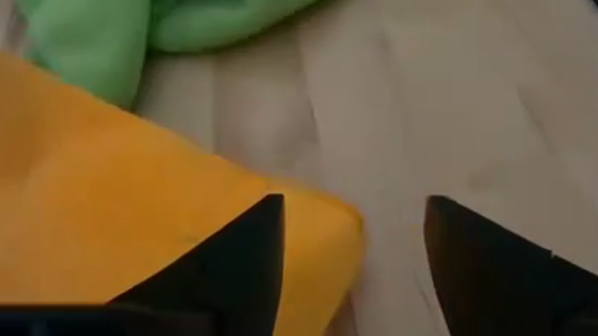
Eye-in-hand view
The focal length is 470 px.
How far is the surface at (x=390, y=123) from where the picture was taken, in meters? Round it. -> The depth is 0.21 m.
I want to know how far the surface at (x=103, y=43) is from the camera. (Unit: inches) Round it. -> Looks like 9 in.
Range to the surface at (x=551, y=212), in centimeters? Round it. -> The surface at (x=551, y=212) sits about 17 cm away.
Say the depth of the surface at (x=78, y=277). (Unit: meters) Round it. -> About 0.17 m.
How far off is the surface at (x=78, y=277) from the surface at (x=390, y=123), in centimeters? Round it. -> Somewhere around 14 cm.
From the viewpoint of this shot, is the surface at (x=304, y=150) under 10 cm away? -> no
